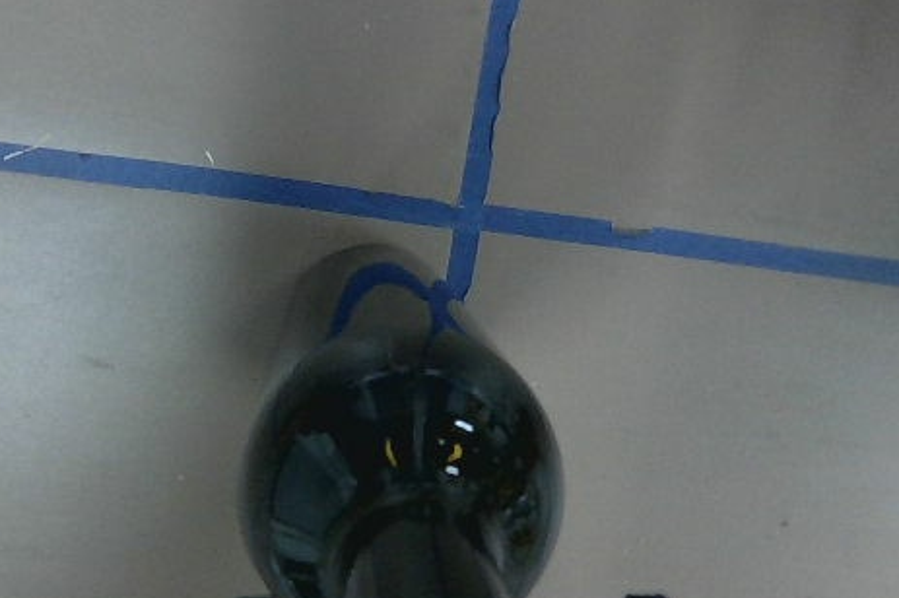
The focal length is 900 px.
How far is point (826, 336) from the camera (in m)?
0.356
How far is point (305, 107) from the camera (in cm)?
32.5
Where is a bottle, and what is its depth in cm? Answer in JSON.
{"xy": [404, 486], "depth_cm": 16.6}
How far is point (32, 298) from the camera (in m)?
0.334
